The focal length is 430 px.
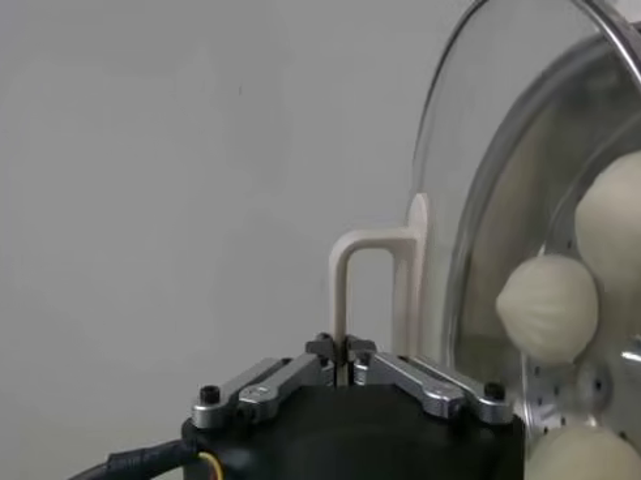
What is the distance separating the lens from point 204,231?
1.784 feet

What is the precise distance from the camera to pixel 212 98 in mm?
524

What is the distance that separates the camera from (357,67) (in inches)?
20.48

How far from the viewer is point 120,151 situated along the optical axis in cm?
53.4

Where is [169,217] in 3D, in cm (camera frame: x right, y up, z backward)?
(-19.3, 2.9, -54.3)

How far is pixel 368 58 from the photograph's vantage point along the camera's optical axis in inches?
20.44

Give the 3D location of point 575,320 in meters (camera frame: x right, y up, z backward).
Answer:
(0.165, -0.052, -0.278)

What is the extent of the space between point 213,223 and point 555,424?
415 millimetres

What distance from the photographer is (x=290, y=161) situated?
53.2 centimetres

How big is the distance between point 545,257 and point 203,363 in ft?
1.422

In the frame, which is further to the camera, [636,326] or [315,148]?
[315,148]

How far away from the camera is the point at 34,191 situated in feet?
1.773

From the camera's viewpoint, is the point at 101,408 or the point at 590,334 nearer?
the point at 590,334

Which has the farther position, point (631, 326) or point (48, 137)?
point (48, 137)

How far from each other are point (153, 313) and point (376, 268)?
0.297 m

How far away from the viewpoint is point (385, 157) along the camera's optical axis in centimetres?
53.2

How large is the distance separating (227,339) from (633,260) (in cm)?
46.2

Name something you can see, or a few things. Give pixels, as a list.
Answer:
- glass (508, 196)
